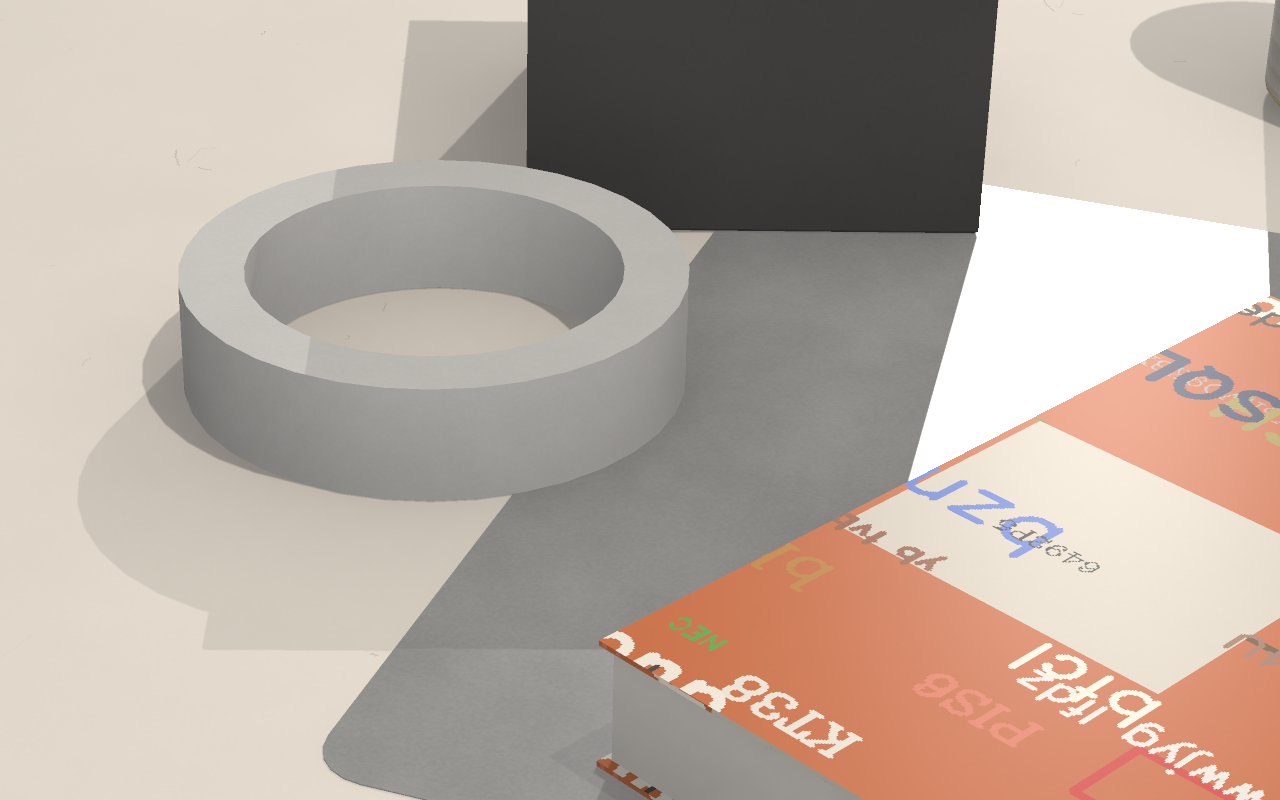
Query: How much farther from the viewer is the spot at [972, 57] than the spot at [1046, 626]? In centimetres, please. No need to be exact.
Result: 16
Query: What's the camera depth reading for the spot at [946, 736]? In centimetres, please. No need to be exact.
Result: 46
Query: Which one's nearer, the spot at [190, 53] or the spot at [288, 397]?
Result: spot at [288, 397]
Query: Estimate the distance from the camera to the spot at [1108, 174]. In centimetres, please. No need to be exact.
Result: 71
Query: Is the spot at [665, 506] more than 80 cm from where the picture was taken? Return a boolean.
Result: false
Query: how far away is the spot at [946, 736] from the spot at [1046, 626]
In centimetres, please. No need to be exact.
Result: 4
Query: dist the spot at [972, 57] to the spot at [665, 506]? In centimetres, please. No need to be exact.
Result: 14
